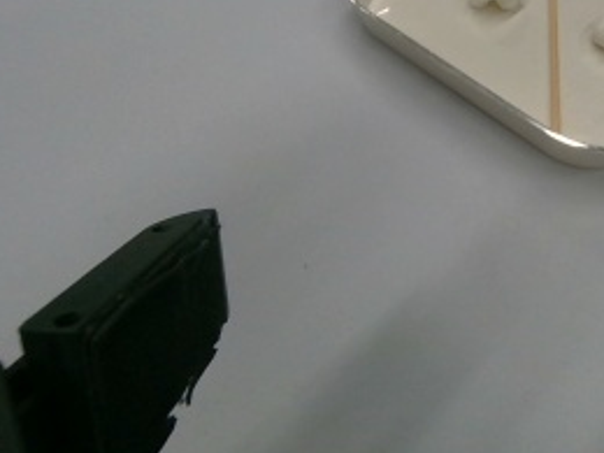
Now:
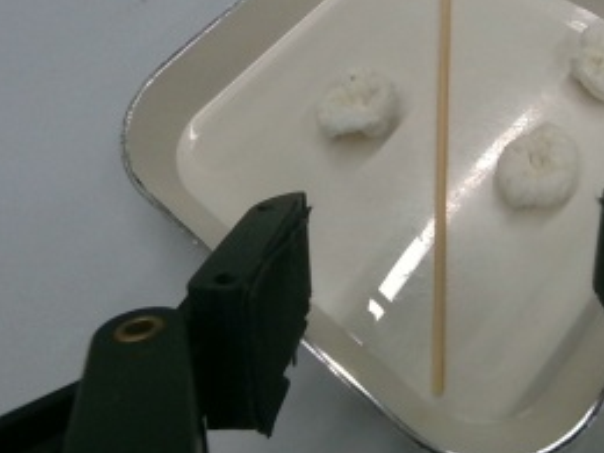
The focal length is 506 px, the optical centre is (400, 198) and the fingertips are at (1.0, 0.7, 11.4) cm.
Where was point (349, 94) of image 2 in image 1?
out of view
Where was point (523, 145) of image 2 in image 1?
out of view
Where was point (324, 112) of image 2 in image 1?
out of view
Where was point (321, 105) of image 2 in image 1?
out of view
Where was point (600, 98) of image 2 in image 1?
out of view
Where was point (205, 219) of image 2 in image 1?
[398, 34]
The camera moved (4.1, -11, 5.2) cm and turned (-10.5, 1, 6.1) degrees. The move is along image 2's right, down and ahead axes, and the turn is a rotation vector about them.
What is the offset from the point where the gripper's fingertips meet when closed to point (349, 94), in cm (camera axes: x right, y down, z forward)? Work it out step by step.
Match in image 1: out of view, so can't triangulate
Estimated depth ≈ 15.2 cm
Right of the camera = (x - centre x) * depth / focal length = (349 - 400) * 15.2 / 506 = -1.5 cm
Down from the camera = (y - centre y) * depth / focal length = (94 - 198) * 15.2 / 506 = -3.1 cm
From the fingertips = (right, down, depth) - fingertips = (-1.5, -3.1, 15.2) - (1.0, 0.7, 11.4) = (-2.5, -3.8, 3.8) cm
If I closed now, would that point be between the fingertips? no
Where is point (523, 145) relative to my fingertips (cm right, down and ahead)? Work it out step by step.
Match in image 1: out of view, so can't triangulate
Estimated depth ≈ 14.6 cm
Right of the camera = (x - centre x) * depth / focal length = (523 - 400) * 14.6 / 506 = 3.5 cm
Down from the camera = (y - centre y) * depth / focal length = (145 - 198) * 14.6 / 506 = -1.5 cm
From the fingertips = (right, down, depth) - fingertips = (3.5, -1.5, 14.6) - (1.0, 0.7, 11.4) = (2.5, -2.2, 3.2) cm
If I closed now, would that point be between the fingertips? no
